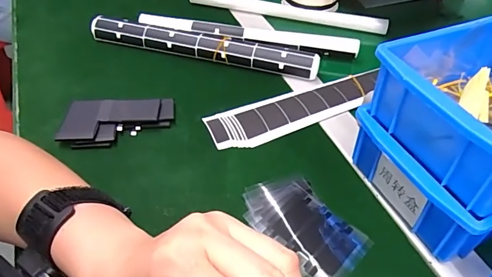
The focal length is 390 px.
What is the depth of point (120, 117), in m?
0.40
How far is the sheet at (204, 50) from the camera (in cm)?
49.3
